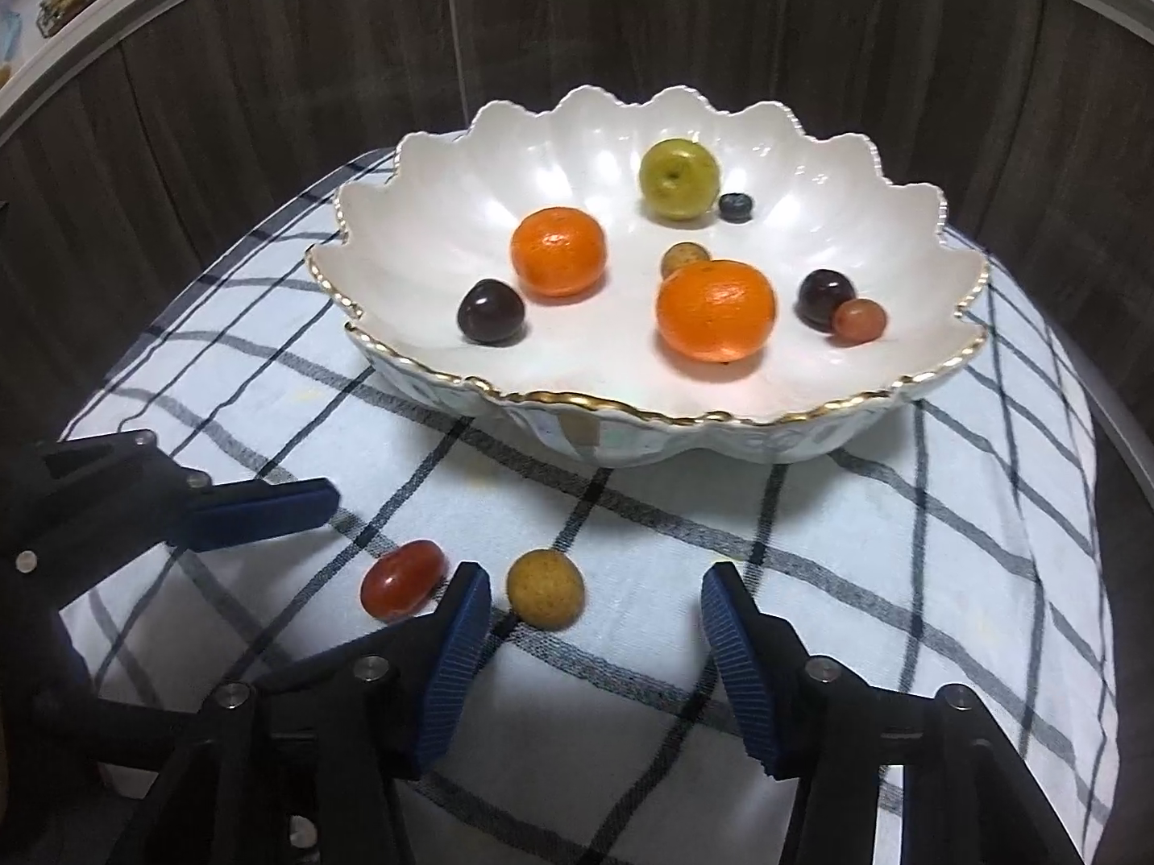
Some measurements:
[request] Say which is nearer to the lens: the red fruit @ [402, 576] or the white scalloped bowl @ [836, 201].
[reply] red fruit
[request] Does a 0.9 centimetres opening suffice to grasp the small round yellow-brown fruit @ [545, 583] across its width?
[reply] No
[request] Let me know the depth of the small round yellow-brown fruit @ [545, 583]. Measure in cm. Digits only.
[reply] 13.1
